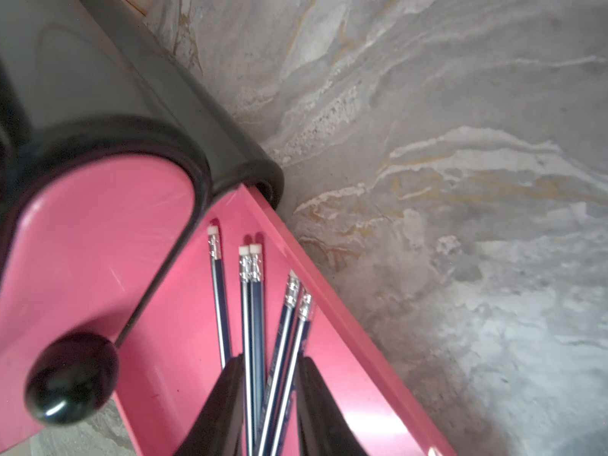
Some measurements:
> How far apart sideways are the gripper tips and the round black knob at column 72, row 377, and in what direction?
left by 0.074 metres
